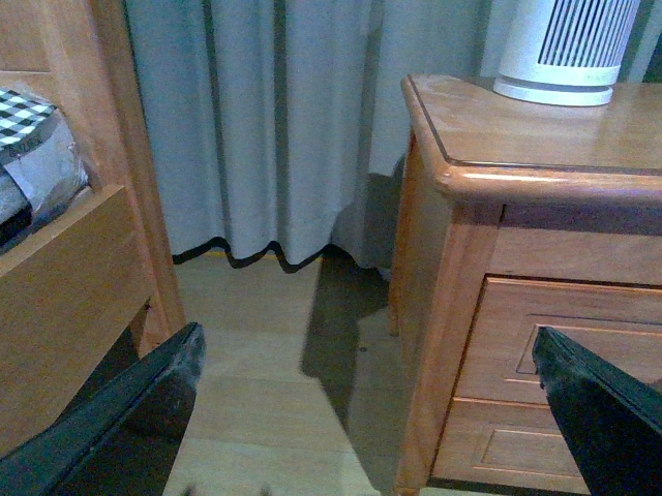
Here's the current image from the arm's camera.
Operator: Where does the drawer at pixel (614, 320) sit laterally compared with the fingertips in millimeters?
Robot: 230 mm right
Operator: What is the remaining forward travel for the fingers to reach the drawer at pixel (614, 320) in millimeters?
Robot: 192 mm
